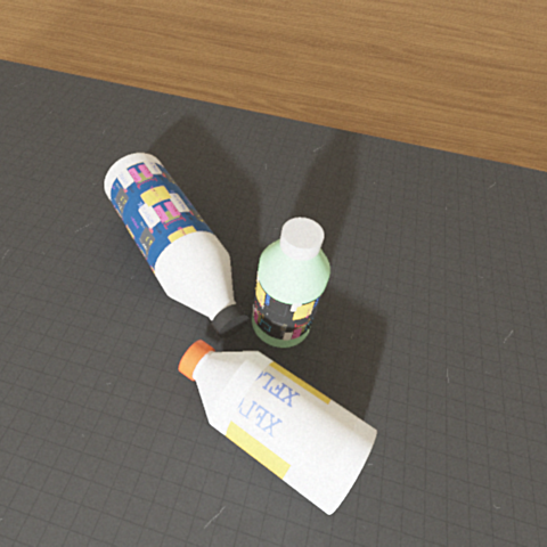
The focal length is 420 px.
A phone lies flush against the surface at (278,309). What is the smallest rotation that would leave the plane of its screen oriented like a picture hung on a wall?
Approx. 0°.
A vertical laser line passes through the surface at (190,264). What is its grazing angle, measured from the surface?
Approx. 58°.
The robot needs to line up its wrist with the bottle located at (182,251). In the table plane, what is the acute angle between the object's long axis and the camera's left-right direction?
Approx. 56°.
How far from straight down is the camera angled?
Approx. 37°.
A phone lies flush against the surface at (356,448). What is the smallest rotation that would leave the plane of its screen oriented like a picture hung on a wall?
Approx. 85°.
